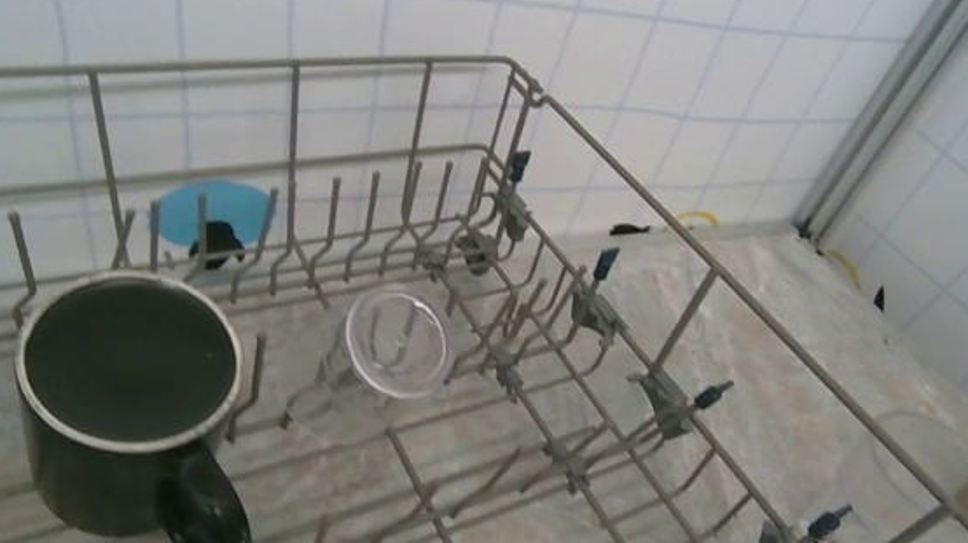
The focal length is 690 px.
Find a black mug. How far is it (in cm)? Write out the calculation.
Location: (128, 358)
Opposite edges: (25, 432), (225, 421)
Apparent span = √((225 - 25)² + (432 - 421)²) = 200 px
Real span ≈ 7.5 cm
Distance = focal length × real span / apparent span = 690 × 7.5 / 200 = 25.9 cm
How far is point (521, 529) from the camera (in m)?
0.41
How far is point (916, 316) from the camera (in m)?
0.69
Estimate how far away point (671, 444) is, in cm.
47.8
